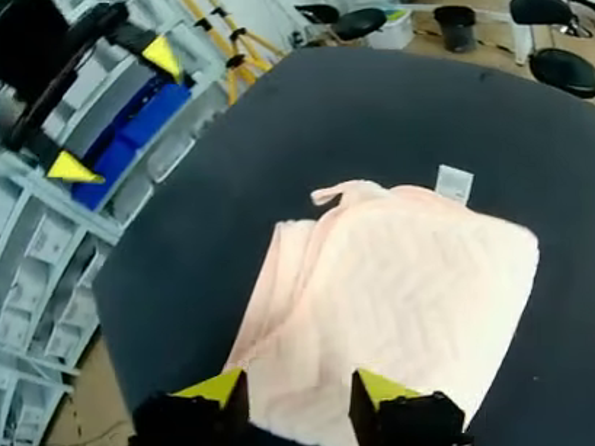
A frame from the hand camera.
the point at 189,93 to the point at 489,76 depth separation: 140 cm
the point at 285,44 observed depth: 209 cm
closer: the point at 40,215 or the point at 90,302: the point at 40,215
dist the point at 189,93 to the point at 538,212: 193 cm
